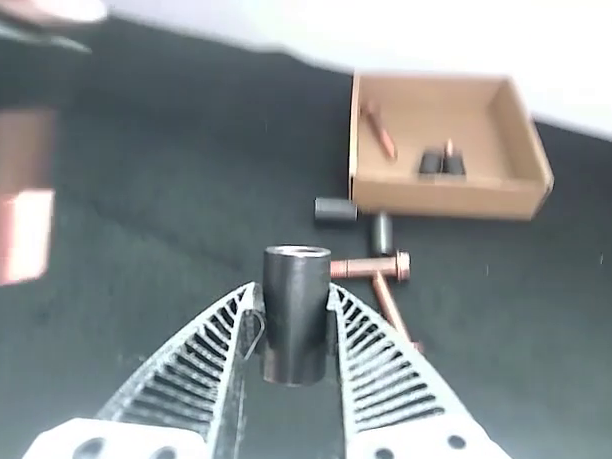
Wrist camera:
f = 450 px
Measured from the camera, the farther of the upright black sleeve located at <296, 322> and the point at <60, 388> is the point at <60, 388>.
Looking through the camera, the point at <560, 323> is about 317 mm away.
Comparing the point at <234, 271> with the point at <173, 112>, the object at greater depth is the point at <173, 112>.
